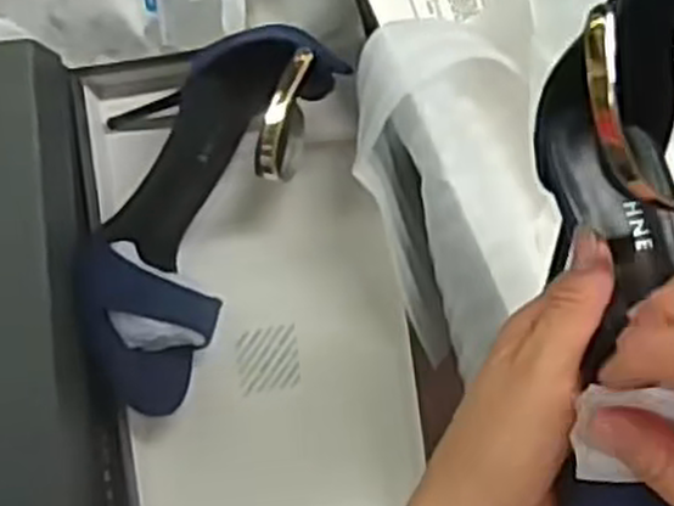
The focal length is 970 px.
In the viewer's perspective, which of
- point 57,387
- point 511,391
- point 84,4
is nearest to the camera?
point 511,391

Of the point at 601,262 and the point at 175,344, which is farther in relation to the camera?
the point at 175,344

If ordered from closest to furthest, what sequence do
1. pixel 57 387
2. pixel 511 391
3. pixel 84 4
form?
pixel 511 391
pixel 57 387
pixel 84 4

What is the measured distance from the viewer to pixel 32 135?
553 millimetres

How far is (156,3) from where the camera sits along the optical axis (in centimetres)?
63.8

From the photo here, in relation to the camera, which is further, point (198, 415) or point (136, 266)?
point (198, 415)

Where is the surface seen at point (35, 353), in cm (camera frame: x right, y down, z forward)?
(-16.4, 5.5, 54.5)

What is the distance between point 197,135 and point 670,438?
0.357m

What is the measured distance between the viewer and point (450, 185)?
0.515 metres

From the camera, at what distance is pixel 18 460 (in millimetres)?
547

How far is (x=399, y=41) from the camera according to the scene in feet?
1.709

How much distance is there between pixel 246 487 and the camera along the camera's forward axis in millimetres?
624

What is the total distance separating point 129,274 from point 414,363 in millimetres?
173

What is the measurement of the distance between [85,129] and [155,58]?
2.61 inches

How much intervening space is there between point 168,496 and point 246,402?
76 millimetres

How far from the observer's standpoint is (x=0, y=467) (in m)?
0.549

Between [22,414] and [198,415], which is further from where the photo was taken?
[198,415]

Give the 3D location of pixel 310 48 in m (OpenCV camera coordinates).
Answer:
(-0.014, -0.112, 0.539)

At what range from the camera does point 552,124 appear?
369 millimetres

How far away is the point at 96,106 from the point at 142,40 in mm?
51

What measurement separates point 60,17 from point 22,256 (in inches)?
6.62

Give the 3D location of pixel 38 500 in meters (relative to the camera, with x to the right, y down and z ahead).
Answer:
(-0.164, 0.137, 0.547)

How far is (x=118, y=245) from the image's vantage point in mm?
560
